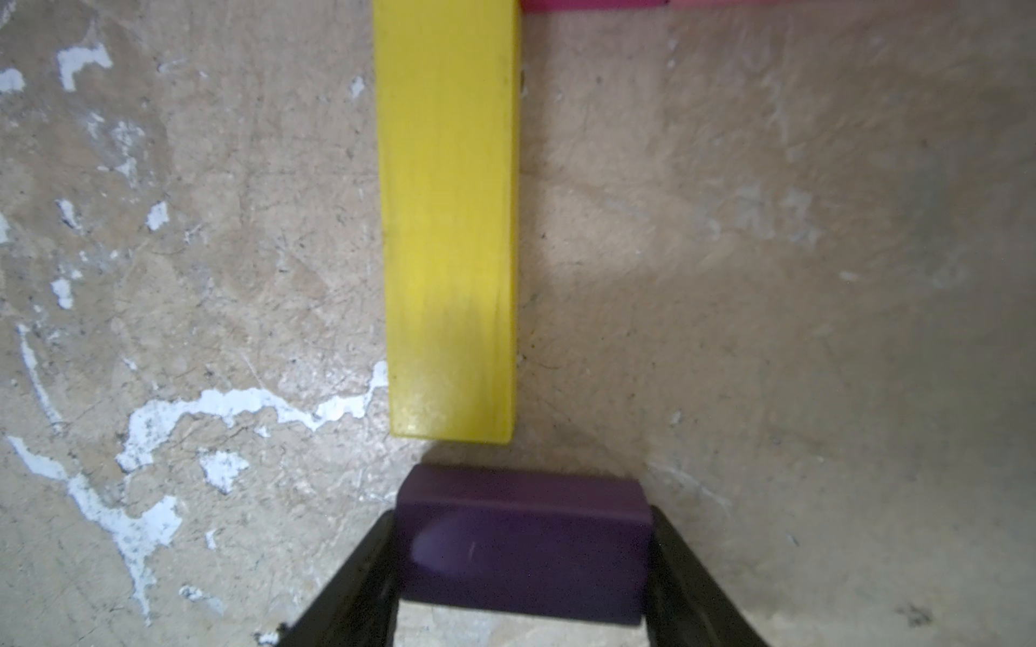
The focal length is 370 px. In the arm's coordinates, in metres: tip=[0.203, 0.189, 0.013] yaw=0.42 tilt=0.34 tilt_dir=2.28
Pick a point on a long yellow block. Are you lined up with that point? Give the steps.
Long yellow block: pixel (448, 224)
Going straight down, the gripper lands at: (517, 530)
Gap right in the picture ≈ -0.013 m
Gap up in the picture ≈ 0.071 m
Picture right, in the arm's axes = (cos(yaw), sin(yaw)) = (cos(0.42), sin(0.42)) = (0.913, 0.408)
Picture up, in the arm's axes = (-sin(yaw), cos(yaw)) = (-0.408, 0.913)
Move = gap right · picture right + gap up · picture up = -0.013 · (0.913, 0.408) + 0.071 · (-0.408, 0.913) = (-0.041, 0.060) m
Goal = tip + move = (0.203, 0.189) + (-0.041, 0.060) = (0.162, 0.249) m
Distance to move = √((-0.041)² + 0.060²) = 0.073 m
Lined up (within 0.02 m)? 0.073 ≥ 0.02, so no
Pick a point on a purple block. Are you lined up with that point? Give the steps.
Purple block: pixel (524, 538)
Going straight down, the gripper lands at: (517, 530)
Gap right in the picture ≈ 0.003 m
Gap up in the picture ≈ 0.005 m (measured parallel to the ground, though from here the point appears below the landing spot)
Picture right, in the arm's axes = (cos(yaw), sin(yaw)) = (cos(0.42), sin(0.42)) = (0.913, 0.408)
Picture up, in the arm's axes = (-sin(yaw), cos(yaw)) = (-0.408, 0.913)
Move = gap right · picture right + gap up · picture up = 0.003 · (0.913, 0.408) + 0.005 · (-0.408, 0.913) = (0.001, 0.006) m
Goal = tip + move = (0.203, 0.189) + (0.001, 0.006) = (0.204, 0.195) m
Distance to move = √(0.001² + 0.006²) = 0.006 m
Lined up (within 0.02 m)? 0.006 < 0.02, so yes
